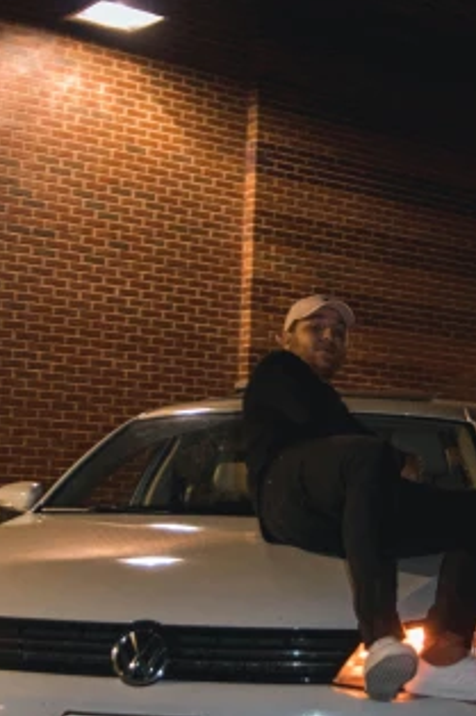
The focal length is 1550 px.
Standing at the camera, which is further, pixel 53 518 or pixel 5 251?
pixel 5 251

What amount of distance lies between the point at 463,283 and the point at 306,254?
73.4 inches

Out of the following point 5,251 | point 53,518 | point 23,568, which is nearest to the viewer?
point 23,568

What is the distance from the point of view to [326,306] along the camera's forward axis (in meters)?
5.13

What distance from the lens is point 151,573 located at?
4.33 m

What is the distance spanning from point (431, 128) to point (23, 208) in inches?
166

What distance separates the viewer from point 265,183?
42.0ft

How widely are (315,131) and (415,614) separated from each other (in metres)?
9.37

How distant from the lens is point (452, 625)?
4198 mm

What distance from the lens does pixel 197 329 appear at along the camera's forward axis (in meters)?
12.5

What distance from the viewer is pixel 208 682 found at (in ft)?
13.4

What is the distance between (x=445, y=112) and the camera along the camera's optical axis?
46.3ft

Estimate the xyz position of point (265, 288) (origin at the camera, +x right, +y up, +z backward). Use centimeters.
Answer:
(23, 57, -1278)

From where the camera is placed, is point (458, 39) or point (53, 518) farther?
point (458, 39)

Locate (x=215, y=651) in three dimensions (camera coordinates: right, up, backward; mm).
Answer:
(-61, -778, -4111)

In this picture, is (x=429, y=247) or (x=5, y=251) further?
(x=429, y=247)

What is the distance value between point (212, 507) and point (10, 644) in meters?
1.32

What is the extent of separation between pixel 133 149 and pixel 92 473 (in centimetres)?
675

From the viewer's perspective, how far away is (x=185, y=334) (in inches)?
490

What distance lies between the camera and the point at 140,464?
12.4m

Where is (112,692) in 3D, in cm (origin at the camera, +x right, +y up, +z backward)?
(-33, -88, -407)

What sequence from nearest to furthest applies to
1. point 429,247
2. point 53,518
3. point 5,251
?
point 53,518 → point 5,251 → point 429,247

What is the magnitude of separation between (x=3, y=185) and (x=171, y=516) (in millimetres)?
6705
